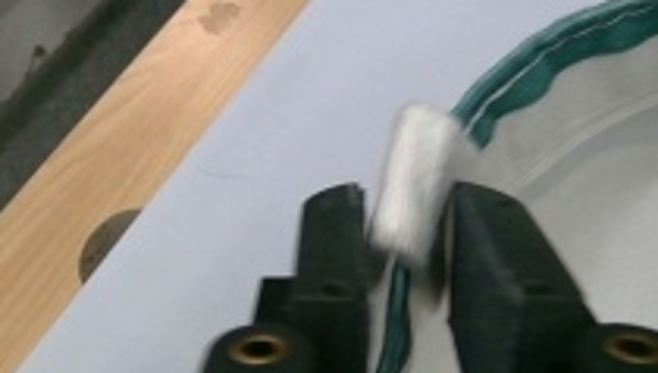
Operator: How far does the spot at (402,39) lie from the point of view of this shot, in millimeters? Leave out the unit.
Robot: 334
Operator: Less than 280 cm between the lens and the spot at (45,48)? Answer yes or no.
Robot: yes
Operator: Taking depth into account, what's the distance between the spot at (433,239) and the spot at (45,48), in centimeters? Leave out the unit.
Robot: 141.4
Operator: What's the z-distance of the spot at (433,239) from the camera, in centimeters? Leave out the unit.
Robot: 10.0
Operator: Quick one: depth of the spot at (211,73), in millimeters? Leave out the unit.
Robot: 381
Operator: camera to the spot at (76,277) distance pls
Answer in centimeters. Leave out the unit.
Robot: 33.1
